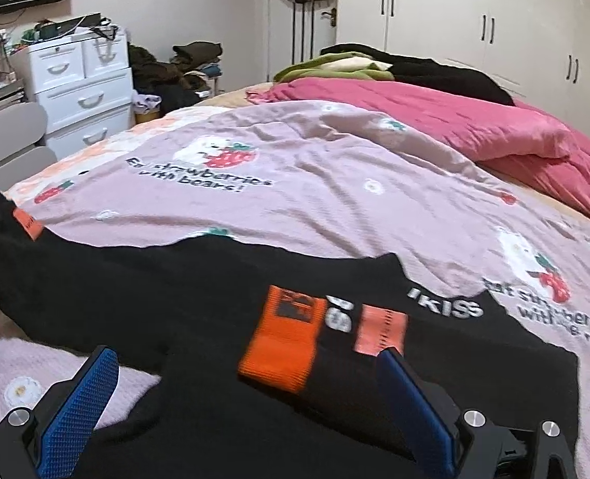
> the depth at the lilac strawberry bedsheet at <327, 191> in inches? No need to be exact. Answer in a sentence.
Seen from the camera, the lilac strawberry bedsheet at <327, 191> lies at a depth of 18 inches.
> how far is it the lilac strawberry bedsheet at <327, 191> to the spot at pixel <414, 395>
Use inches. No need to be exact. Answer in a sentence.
The spot at pixel <414, 395> lies at a distance from the lilac strawberry bedsheet at <327, 191> of about 15 inches.
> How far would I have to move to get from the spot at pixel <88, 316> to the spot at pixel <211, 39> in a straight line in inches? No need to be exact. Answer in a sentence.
The distance from the spot at pixel <88, 316> to the spot at pixel <211, 39> is 110 inches.
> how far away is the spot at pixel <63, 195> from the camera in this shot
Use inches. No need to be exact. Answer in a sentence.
In this image, the depth of the spot at pixel <63, 195> is roughly 15 inches.
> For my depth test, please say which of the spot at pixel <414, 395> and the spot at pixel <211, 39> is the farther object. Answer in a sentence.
Of the spot at pixel <414, 395> and the spot at pixel <211, 39>, the one farther from the camera is the spot at pixel <211, 39>.
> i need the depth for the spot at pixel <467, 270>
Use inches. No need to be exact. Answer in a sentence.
Relative to the camera, the spot at pixel <467, 270> sits at a depth of 14 inches.
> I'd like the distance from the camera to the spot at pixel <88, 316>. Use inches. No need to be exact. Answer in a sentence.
In this image, the depth of the spot at pixel <88, 316> is roughly 9 inches.
